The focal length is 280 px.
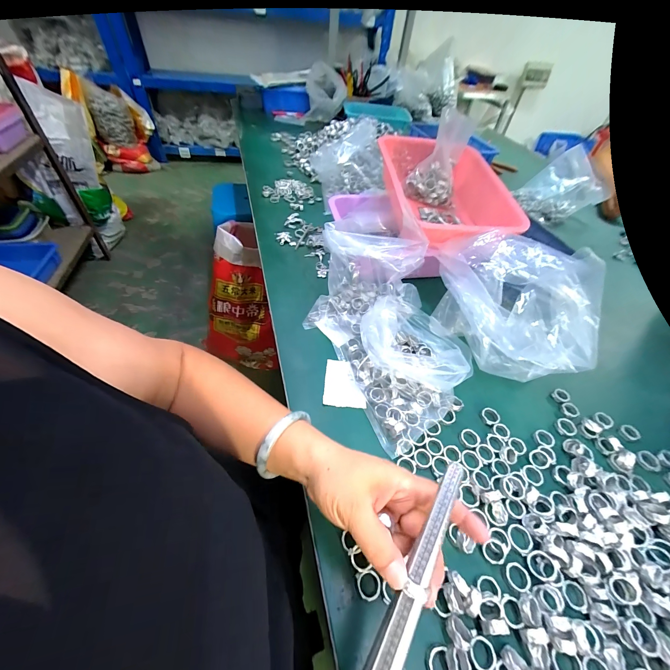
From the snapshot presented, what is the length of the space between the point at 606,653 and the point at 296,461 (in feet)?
0.963

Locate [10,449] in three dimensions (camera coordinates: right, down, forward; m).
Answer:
(-0.133, 0.047, 0.116)

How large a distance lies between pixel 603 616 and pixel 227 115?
2639 millimetres

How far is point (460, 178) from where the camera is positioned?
0.641 metres

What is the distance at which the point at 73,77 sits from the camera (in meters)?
1.586

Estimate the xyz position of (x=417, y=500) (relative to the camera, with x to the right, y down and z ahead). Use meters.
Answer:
(0.064, 0.127, 0.218)

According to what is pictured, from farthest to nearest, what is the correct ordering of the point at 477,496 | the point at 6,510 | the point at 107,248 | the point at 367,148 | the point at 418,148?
the point at 107,248, the point at 367,148, the point at 418,148, the point at 477,496, the point at 6,510

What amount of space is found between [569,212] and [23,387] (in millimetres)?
1089

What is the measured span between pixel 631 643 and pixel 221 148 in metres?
2.741

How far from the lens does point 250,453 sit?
269mm

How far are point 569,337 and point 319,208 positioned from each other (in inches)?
22.20

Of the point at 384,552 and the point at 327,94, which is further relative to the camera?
the point at 327,94

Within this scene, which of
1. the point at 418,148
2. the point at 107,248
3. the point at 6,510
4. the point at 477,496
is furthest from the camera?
the point at 107,248

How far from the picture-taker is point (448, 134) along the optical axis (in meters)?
0.523

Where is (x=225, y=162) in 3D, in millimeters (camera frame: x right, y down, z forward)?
(-874, -1372, 2254)

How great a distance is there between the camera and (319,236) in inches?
23.97

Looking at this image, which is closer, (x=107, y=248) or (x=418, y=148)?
(x=418, y=148)

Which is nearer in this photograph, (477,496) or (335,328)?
(477,496)

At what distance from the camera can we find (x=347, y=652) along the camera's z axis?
224mm

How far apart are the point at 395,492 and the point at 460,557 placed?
0.434ft

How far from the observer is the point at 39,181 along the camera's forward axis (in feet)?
3.919

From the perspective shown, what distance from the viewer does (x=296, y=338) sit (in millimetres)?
431

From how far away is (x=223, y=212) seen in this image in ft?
3.733
